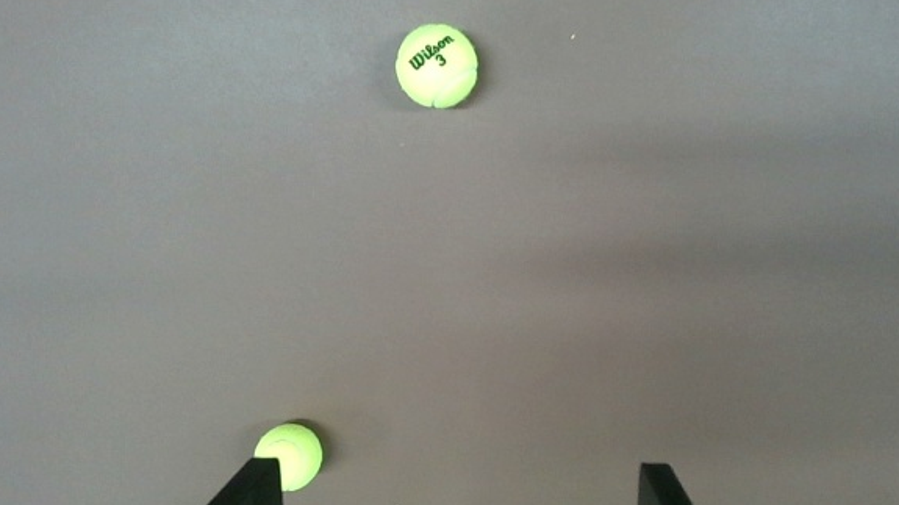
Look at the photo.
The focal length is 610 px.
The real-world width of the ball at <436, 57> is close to 6.7cm.
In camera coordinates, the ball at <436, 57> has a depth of 48.5cm.
